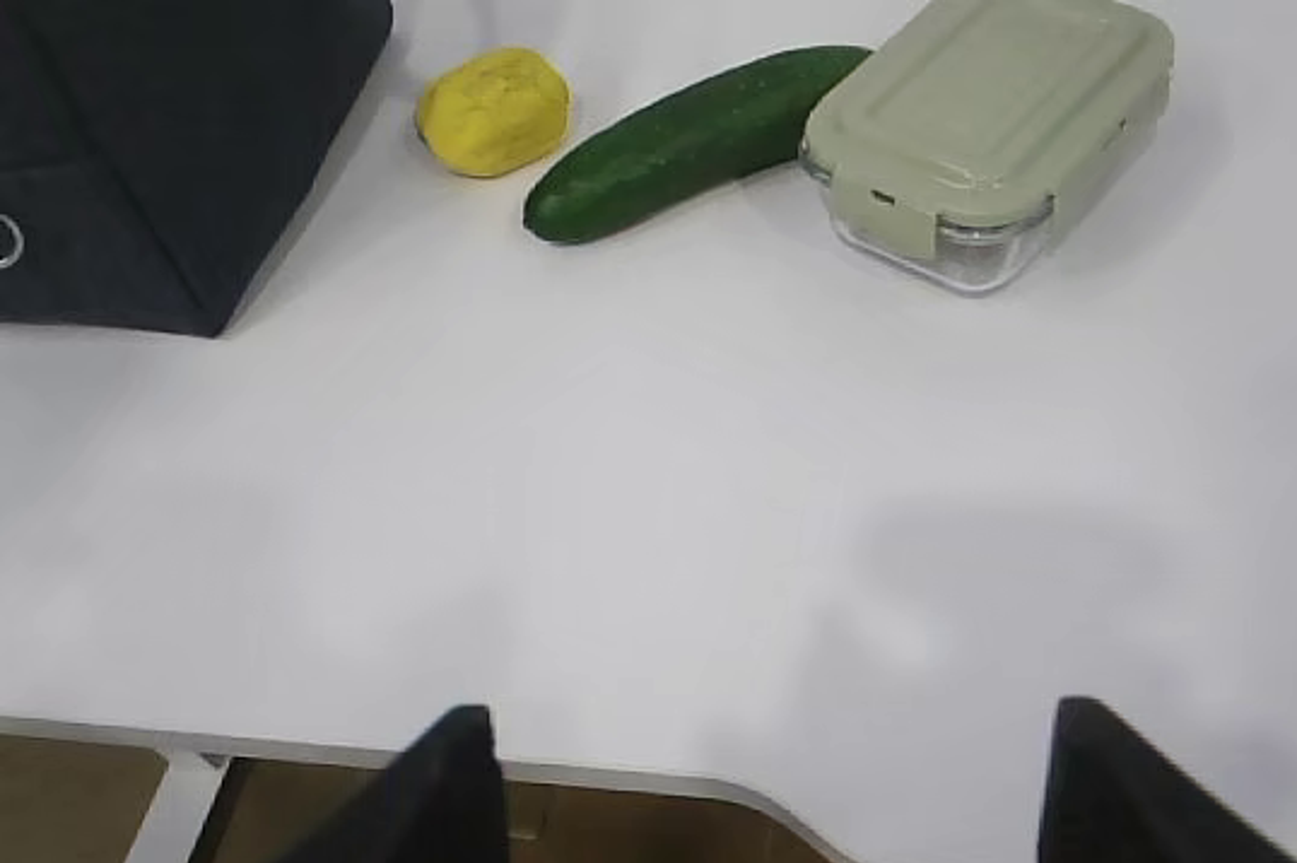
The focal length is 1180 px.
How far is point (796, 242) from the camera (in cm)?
49.8
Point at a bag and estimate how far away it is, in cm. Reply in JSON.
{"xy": [169, 126], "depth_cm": 44.9}
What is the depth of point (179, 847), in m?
1.18
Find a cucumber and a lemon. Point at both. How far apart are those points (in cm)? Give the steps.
Cucumber: pixel (731, 126), depth ≈ 49.3 cm
Lemon: pixel (495, 114), depth ≈ 51.4 cm
Difference across the image ≈ 10.3 cm
Depth difference = 51.4 - 49.3 = 2.1 cm
Total distance = √(difference across the image² + depth difference²) = √(10.3² + 2.1²) = 10.5 cm
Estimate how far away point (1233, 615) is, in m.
0.38
